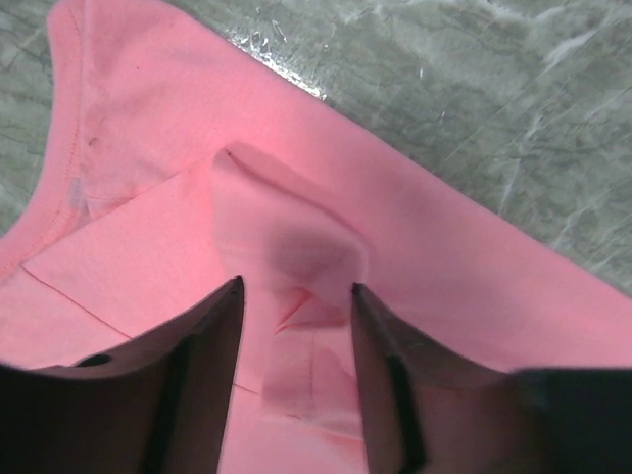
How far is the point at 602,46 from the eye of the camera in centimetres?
16.7

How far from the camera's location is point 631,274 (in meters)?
0.19

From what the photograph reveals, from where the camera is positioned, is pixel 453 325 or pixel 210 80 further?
pixel 453 325

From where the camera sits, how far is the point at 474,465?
4.2 centimetres

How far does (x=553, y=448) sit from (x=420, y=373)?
4.0cm

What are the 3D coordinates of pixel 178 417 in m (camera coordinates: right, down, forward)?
(-0.026, 0.034, 0.074)

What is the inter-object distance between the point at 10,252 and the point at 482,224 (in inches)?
9.35

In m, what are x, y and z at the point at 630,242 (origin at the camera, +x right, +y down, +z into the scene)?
(0.149, 0.003, 0.188)

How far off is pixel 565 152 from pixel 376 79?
91 millimetres

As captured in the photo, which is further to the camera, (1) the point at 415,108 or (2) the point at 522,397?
(1) the point at 415,108

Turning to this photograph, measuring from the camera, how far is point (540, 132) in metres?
0.18

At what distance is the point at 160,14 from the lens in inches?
6.66

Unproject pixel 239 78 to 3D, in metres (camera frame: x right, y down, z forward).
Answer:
(-0.034, -0.070, 0.176)

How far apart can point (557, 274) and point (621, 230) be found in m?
0.03

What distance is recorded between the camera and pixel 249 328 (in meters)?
0.20

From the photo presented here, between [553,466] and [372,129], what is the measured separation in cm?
16.5

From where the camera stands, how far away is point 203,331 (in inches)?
3.67

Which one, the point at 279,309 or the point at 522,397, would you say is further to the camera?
the point at 279,309

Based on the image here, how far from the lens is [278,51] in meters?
0.17

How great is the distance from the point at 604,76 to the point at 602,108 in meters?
0.01

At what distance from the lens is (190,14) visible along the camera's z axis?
0.17 metres

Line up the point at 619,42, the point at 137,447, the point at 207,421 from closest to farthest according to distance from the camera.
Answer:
the point at 137,447, the point at 207,421, the point at 619,42

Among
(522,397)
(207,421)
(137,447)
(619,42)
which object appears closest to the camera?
(522,397)
